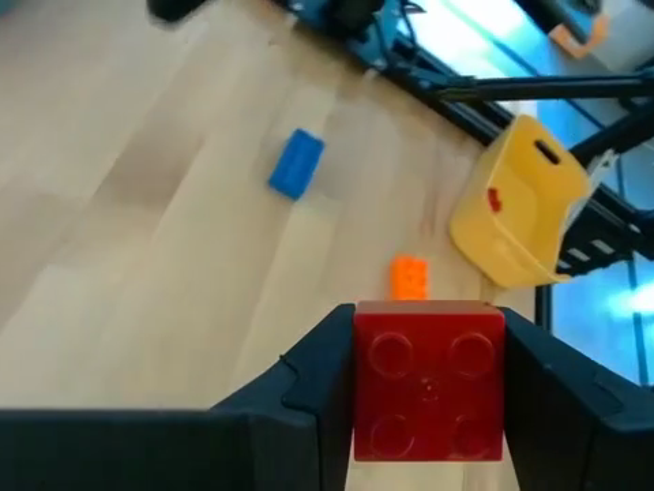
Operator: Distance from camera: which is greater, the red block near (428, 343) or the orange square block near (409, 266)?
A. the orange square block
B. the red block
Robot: A.
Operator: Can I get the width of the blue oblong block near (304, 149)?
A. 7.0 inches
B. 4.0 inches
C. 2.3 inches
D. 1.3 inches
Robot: D.
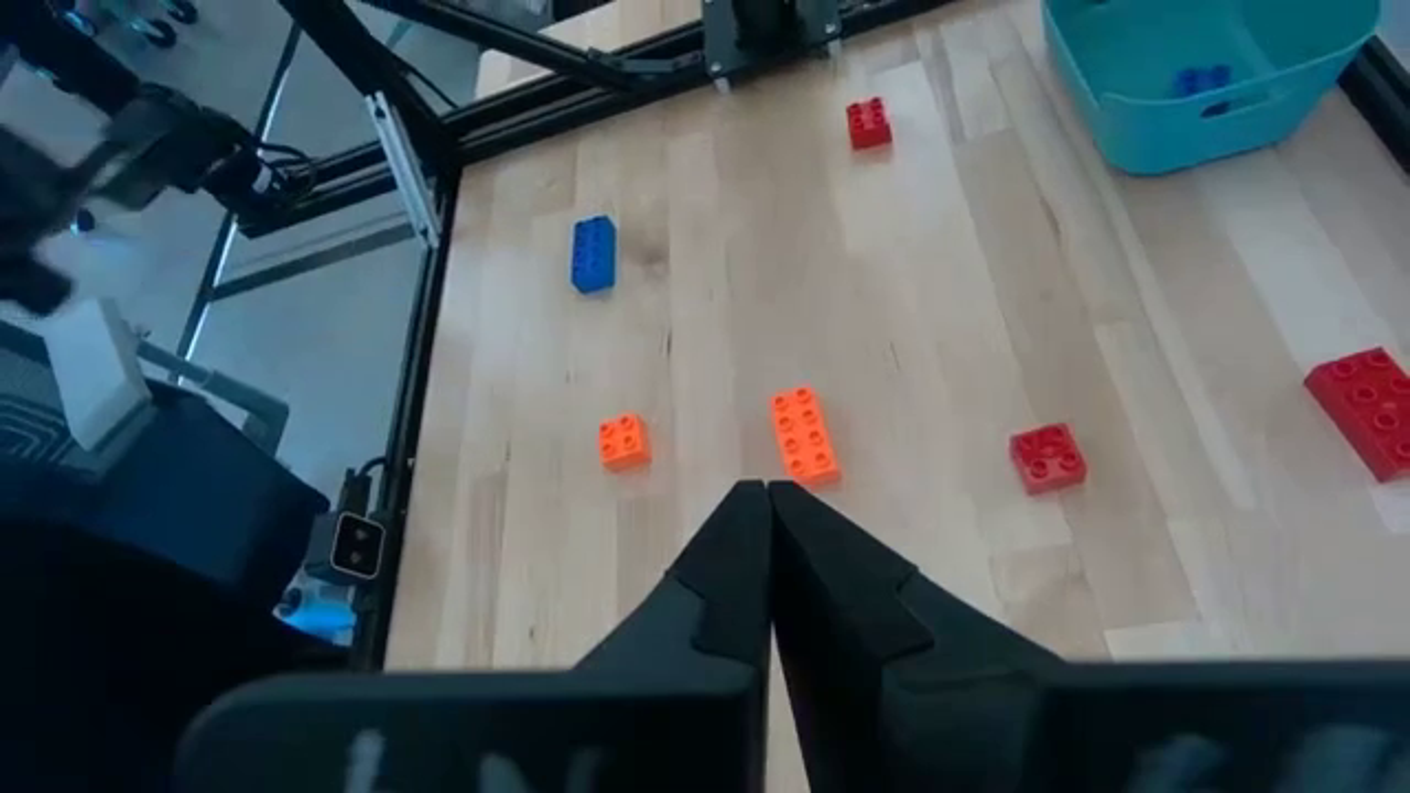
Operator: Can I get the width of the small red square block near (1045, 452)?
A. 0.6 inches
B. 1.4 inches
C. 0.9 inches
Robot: B.
